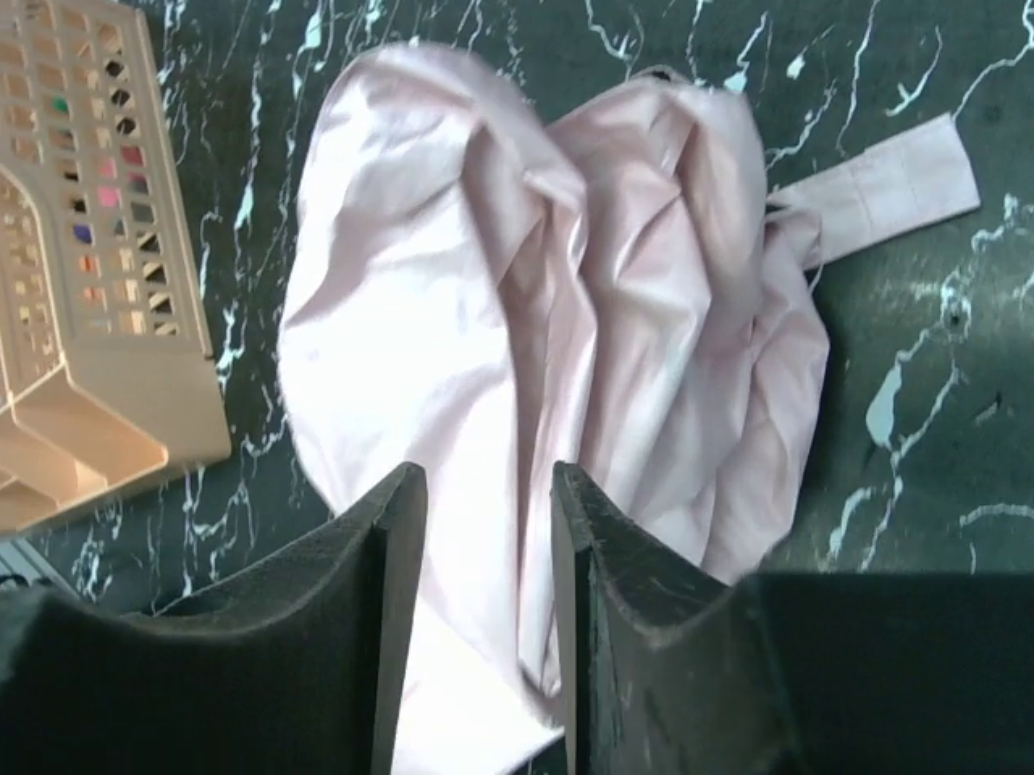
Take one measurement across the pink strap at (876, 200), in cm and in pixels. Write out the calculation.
Physical size ≈ 2.8 cm
Opposite edges: (859, 158), (892, 236)
Size in pixels = √((892 − 859)² + (236 − 158)²) = 85 px
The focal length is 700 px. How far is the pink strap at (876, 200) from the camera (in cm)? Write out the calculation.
Depth = focal length × physical size / size in pixels = 700 × 2.8 / 85 = 23.1 cm
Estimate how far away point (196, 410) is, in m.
0.43
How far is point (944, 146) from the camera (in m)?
0.21
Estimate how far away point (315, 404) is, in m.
0.20
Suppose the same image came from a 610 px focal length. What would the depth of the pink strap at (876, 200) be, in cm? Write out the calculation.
Depth = focal length × physical size / size in pixels = 610 × 2.8 / 85 = 20.1 cm
